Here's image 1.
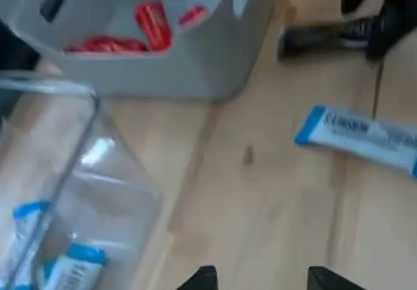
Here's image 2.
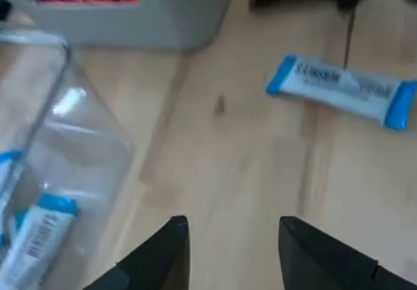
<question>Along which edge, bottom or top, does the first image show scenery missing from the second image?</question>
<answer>Top.</answer>
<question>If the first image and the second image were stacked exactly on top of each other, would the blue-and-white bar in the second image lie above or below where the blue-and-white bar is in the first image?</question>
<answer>Above.</answer>
